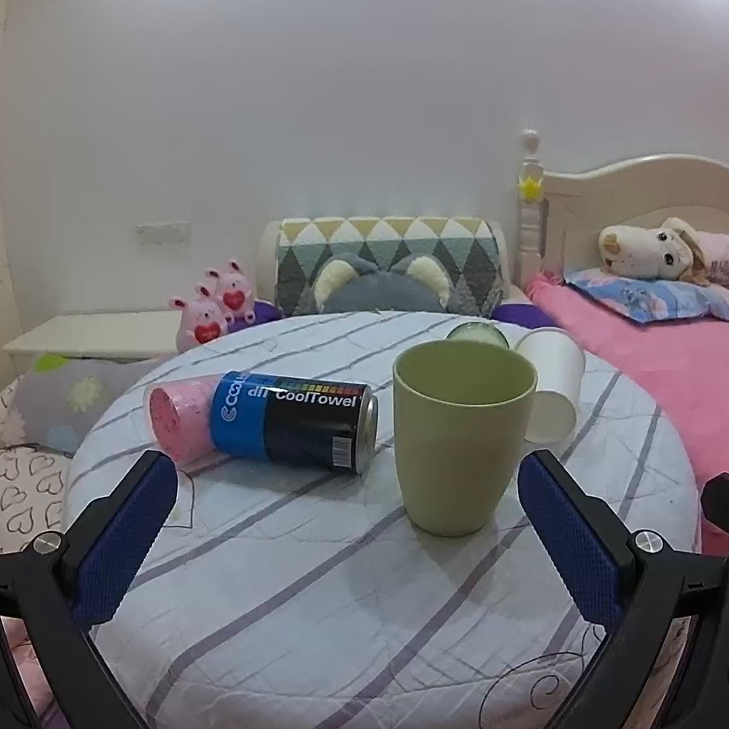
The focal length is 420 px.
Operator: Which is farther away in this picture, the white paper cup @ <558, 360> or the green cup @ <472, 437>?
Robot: The white paper cup.
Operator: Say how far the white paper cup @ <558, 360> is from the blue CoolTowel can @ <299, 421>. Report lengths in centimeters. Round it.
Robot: 20 cm.
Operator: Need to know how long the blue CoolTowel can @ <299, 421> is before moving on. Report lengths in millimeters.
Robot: 114 mm.
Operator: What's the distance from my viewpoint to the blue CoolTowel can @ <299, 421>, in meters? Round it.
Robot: 0.27 m.
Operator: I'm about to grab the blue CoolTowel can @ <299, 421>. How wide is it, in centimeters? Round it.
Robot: 6 cm.
